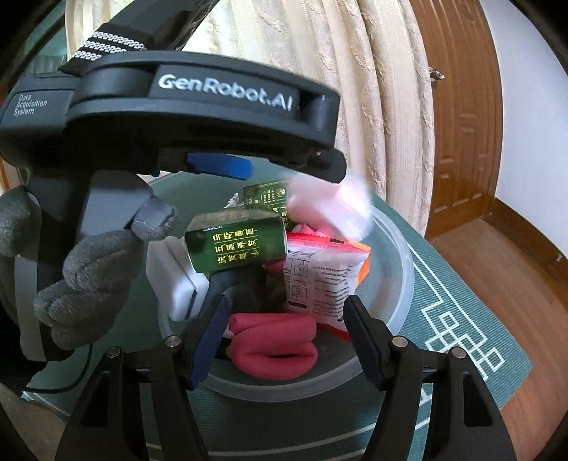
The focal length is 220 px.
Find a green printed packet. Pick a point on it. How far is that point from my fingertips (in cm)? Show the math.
Where the fingertips would meet: at (286, 300), depth: about 12.9 cm
Green printed packet: at (231, 237), depth: about 14.5 cm
Forward = object depth - fingertip depth = 14.5 - 12.9 = 1.6 cm
Right of the fingertips: about -3.7 cm
Down from the fingertips: about -3.8 cm
Straight-line distance = sqrt(forward^2 + right^2 + down^2) = sqrt(1.6^2 + (-3.7)^2 + (-3.8)^2) = 5.5 cm
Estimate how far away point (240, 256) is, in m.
0.15
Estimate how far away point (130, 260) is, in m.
0.07
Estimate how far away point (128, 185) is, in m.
0.07
